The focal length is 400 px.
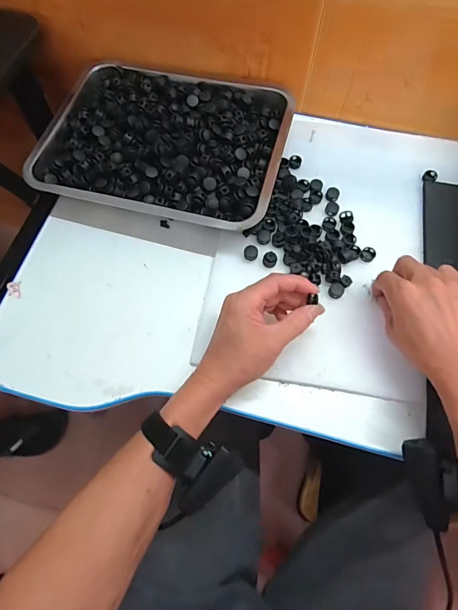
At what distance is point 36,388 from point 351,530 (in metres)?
0.41

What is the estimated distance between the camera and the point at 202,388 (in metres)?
0.38

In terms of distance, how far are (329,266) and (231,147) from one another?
0.20m

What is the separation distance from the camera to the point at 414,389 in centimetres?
42.4

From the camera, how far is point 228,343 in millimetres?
379

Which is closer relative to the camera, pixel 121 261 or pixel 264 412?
pixel 264 412

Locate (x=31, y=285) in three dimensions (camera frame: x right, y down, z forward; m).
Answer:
(-0.242, -0.025, 0.483)

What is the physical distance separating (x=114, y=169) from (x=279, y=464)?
79.2cm

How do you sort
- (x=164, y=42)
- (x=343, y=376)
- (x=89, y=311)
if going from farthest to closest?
(x=164, y=42)
(x=89, y=311)
(x=343, y=376)

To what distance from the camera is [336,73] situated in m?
0.53

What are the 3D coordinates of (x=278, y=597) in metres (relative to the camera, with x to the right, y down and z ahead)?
(0.058, 0.348, 0.496)

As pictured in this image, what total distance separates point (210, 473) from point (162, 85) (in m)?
0.51

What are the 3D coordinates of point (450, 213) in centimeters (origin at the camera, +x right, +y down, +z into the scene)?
(28.3, -11.8, 50.3)

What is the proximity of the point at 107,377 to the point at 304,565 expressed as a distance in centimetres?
33.2

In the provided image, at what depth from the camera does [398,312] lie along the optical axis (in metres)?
0.37

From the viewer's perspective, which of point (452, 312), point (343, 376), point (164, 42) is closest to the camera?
point (452, 312)

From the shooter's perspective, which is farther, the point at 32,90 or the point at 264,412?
the point at 32,90

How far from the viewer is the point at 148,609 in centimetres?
43.5

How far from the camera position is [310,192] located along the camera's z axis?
1.686ft

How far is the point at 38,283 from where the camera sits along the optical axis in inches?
19.05

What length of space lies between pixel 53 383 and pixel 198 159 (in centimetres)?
31.5

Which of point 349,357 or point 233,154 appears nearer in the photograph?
point 349,357

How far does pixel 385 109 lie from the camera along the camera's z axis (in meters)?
0.55
